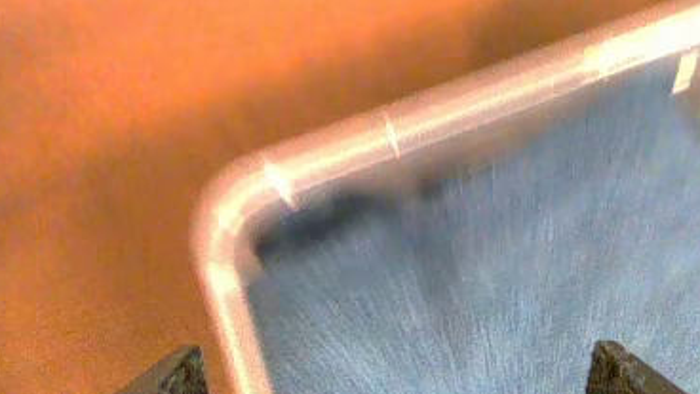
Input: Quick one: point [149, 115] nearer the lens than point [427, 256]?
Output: no
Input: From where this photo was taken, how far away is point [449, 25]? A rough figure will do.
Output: 360 millimetres
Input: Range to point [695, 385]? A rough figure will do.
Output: 193 millimetres
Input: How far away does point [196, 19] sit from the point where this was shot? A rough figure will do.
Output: 385 millimetres
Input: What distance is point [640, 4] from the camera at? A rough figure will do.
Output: 347 millimetres
